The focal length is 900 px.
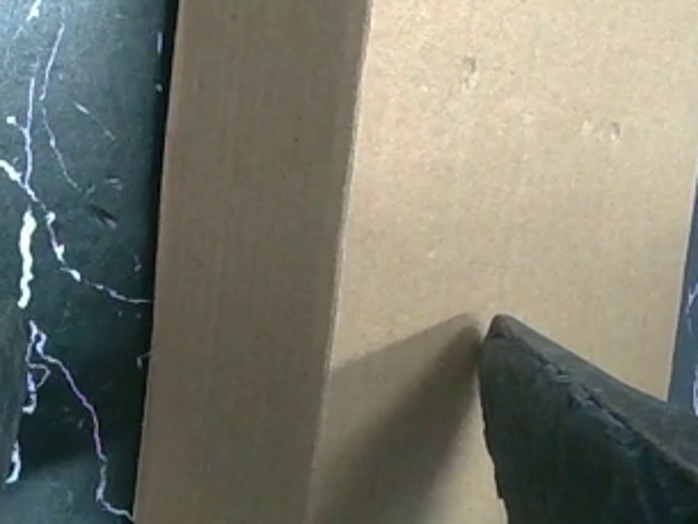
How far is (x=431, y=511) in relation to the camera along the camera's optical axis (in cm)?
15.3

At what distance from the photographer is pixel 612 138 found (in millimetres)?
166

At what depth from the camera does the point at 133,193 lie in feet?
0.554

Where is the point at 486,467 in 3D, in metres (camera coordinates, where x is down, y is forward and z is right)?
(0.035, 0.159, 0.023)

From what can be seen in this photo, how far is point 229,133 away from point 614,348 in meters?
0.084

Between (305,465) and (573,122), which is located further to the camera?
(573,122)

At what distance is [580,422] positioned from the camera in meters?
0.108

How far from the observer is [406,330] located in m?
0.143

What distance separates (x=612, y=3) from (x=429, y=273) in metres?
0.060

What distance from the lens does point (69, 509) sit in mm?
172

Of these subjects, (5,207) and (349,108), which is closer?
(349,108)

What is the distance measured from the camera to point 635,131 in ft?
0.555

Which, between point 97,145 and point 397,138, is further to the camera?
point 97,145

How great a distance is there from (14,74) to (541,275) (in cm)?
9.8

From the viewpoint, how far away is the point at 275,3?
0.141 meters

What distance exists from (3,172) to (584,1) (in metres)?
0.105

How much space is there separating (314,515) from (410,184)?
52 millimetres

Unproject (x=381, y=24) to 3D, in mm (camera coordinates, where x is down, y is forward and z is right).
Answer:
(-34, 129, 5)

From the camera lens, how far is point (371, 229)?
135mm

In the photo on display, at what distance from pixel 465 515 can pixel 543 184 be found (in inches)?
2.29

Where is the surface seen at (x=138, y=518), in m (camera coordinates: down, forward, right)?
(0.050, 0.174, -0.041)
